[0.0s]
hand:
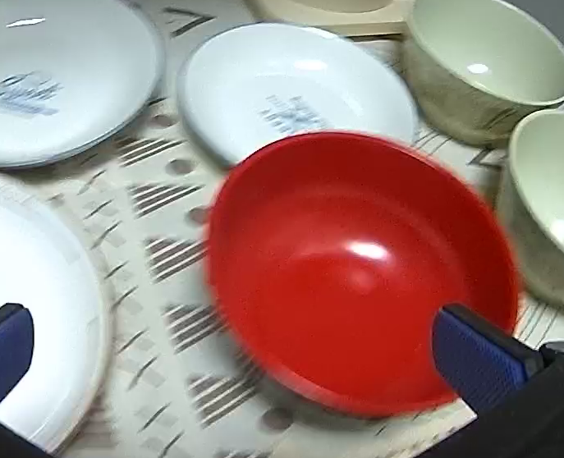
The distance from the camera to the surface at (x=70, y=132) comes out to 41.6 centimetres.
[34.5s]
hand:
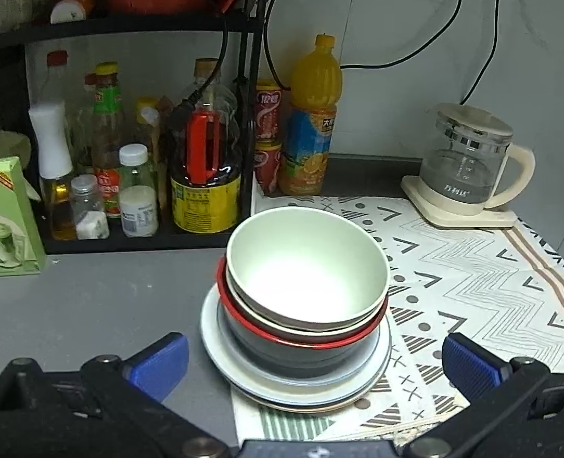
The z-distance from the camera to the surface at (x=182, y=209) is 53.5 centimetres.
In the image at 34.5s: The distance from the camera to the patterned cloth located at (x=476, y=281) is 55.7 centimetres.
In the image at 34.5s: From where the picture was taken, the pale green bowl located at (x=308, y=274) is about 41.8 centimetres away.
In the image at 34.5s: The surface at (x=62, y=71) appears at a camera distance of 49.5 centimetres.
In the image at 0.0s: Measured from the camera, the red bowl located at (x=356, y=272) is 37.7 centimetres away.
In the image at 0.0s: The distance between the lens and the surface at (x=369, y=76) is 48.4 centimetres.
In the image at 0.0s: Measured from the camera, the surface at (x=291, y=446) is 32.3 centimetres away.
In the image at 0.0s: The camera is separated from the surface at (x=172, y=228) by 38.8 centimetres.
